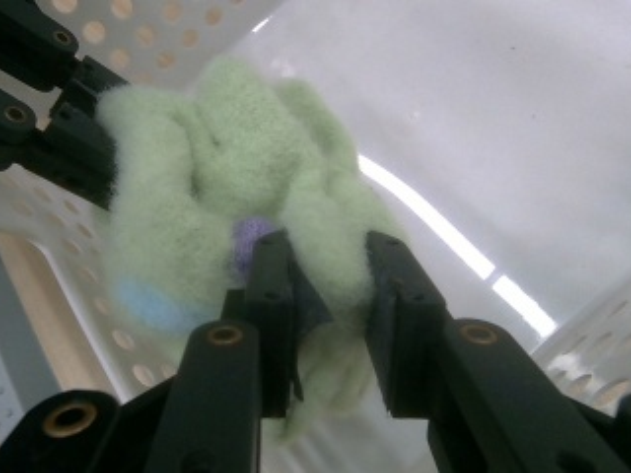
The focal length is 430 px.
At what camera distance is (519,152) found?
0.555 ft

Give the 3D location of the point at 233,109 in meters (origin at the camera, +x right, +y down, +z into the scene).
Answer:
(-0.019, -0.030, 0.100)

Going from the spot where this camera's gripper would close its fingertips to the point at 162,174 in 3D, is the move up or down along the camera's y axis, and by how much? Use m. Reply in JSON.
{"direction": "up", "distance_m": 0.020}

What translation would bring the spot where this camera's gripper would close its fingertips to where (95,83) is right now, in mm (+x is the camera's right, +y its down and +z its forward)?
(-64, -50, 5)

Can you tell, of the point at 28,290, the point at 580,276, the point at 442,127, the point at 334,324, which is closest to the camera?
the point at 334,324

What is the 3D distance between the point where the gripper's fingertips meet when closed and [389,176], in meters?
0.078

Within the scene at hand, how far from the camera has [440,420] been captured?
0.233 ft

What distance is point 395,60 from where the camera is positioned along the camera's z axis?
0.193m

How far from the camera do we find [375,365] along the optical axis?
0.084m

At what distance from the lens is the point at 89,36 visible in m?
0.173

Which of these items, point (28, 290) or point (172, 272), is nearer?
point (172, 272)

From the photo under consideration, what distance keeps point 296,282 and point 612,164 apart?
5.37 inches

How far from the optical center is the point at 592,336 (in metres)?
0.124

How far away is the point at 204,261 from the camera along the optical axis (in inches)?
3.57

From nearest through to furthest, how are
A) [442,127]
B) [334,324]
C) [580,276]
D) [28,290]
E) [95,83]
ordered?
[334,324] < [95,83] < [580,276] < [442,127] < [28,290]

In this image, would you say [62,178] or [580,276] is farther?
[580,276]

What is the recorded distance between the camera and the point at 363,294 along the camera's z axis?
8.6 centimetres

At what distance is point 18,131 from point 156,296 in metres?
0.057

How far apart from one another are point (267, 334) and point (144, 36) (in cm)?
17.3

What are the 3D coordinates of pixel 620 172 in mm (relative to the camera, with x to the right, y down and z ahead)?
(108, -23, 159)

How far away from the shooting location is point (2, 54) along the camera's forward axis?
0.122m

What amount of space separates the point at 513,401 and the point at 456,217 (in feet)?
0.390

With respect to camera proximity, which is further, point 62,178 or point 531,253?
point 531,253

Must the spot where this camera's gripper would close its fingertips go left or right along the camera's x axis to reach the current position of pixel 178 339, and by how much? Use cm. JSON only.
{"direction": "left", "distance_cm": 3.2}

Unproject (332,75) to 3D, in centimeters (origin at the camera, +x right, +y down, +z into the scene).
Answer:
(0.7, -7.4, 19.8)

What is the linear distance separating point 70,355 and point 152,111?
14.1 centimetres

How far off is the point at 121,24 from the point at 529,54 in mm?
171
